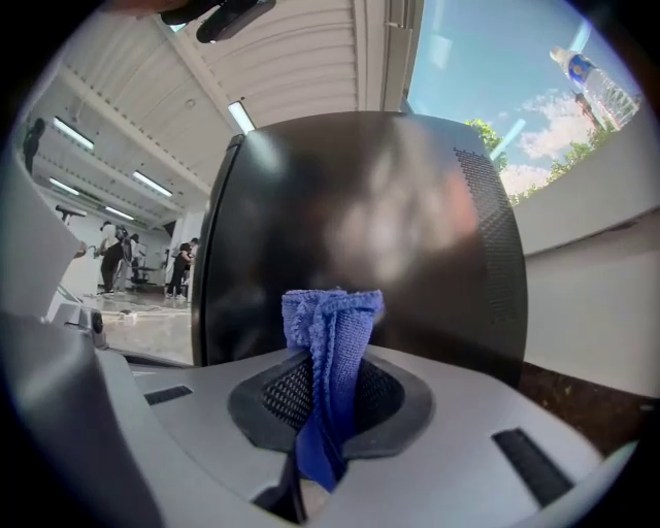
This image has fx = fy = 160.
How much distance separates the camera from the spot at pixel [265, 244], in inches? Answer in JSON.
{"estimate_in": 5.3}

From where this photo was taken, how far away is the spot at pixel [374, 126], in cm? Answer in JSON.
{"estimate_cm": 14.4}

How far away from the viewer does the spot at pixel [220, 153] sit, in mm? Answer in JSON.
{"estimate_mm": 2314}

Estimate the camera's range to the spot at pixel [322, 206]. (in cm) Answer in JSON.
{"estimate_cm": 13.4}

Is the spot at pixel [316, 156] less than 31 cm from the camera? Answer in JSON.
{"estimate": true}

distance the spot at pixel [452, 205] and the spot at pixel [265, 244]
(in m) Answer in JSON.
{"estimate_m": 0.177}

